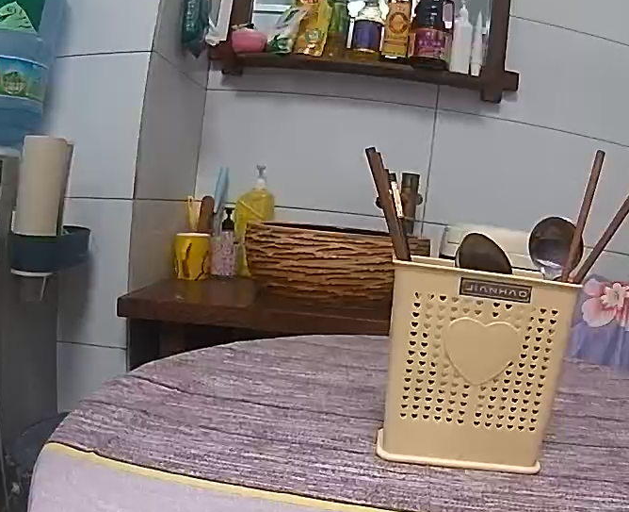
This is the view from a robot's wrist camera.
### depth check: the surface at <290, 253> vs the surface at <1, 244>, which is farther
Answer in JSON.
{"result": "surface at <290, 253>"}

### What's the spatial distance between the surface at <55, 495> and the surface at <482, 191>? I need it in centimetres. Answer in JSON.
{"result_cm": 130.1}

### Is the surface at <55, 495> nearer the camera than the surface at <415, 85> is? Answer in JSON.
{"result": true}

